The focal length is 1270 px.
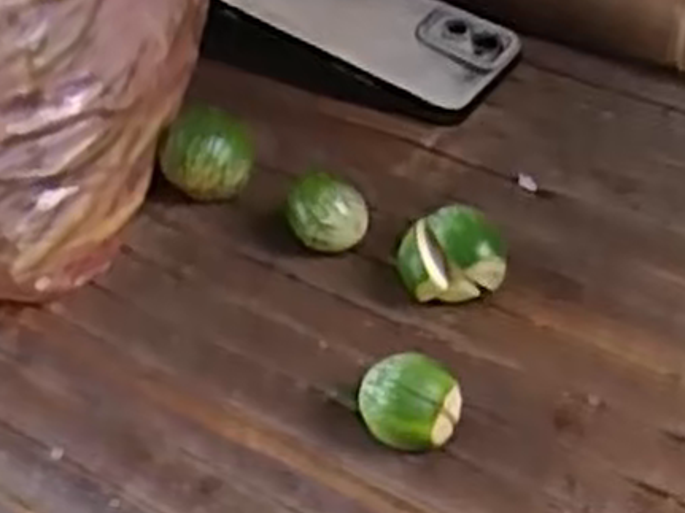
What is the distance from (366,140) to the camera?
664 millimetres

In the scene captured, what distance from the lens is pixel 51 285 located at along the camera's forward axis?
587mm

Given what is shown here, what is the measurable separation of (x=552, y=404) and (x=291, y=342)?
121mm

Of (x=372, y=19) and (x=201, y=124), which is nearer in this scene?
(x=201, y=124)

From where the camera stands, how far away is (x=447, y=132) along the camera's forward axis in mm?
659

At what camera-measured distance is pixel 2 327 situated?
0.58 meters

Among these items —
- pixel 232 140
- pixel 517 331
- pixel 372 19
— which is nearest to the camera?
pixel 517 331

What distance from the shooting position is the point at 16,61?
0.55m

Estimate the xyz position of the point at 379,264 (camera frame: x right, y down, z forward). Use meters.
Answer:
(0.017, 0.004, 0.596)

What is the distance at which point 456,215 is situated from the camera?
0.56 m

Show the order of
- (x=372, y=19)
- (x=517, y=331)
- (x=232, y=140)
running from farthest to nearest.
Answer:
(x=372, y=19) → (x=232, y=140) → (x=517, y=331)

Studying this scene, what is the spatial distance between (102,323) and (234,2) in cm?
21.4

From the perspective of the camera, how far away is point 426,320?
1.839 ft

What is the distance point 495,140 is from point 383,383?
0.20 meters

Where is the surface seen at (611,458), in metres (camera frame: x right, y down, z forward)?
(0.106, 0.079, 0.493)

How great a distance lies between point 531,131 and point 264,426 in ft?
0.75

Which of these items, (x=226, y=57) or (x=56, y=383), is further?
(x=226, y=57)

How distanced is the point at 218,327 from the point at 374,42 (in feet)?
0.65

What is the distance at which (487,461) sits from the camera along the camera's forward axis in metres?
0.50

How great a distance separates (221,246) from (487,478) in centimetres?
19.4

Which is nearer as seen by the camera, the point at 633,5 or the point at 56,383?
the point at 56,383

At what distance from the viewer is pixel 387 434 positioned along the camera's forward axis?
49.4cm

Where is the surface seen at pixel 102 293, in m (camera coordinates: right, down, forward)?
(-0.112, 0.017, 0.600)
